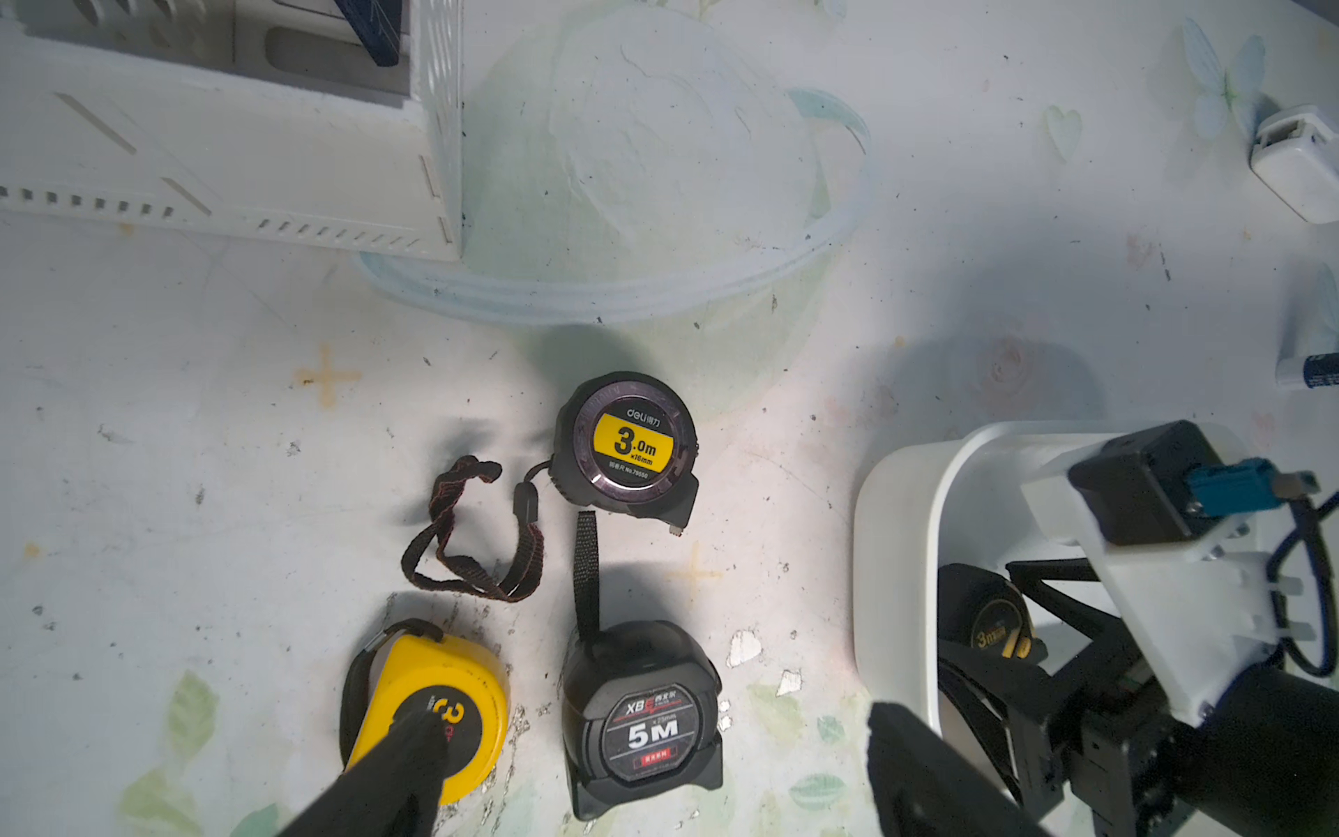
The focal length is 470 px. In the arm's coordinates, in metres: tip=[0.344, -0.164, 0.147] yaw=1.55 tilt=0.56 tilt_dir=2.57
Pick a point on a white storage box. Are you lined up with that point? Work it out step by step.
White storage box: pixel (891, 552)
Spot straight below the gripper: (567, 563)
Offset right in the image ≈ 0.146 m
Offset up in the image ≈ 0.004 m
Image right, in the arm's axes = (cos(yaw), sin(yaw)) = (cos(1.55), sin(1.55)) = (0.021, 1.000)
Image up, in the arm's axes = (-sin(yaw), cos(yaw)) = (-1.000, 0.021)
Move = offset right · image right + offset up · image up = 0.146 · (0.021, 1.000) + 0.004 · (-1.000, 0.021) = (-0.001, 0.146) m
New position = tip + move = (0.344, -0.164) + (-0.001, 0.146) = (0.343, -0.018) m
Distance to move = √((-0.001)² + 0.146²) = 0.146 m
Lined up (within 0.02 m)? 0.146 ≥ 0.02, so no
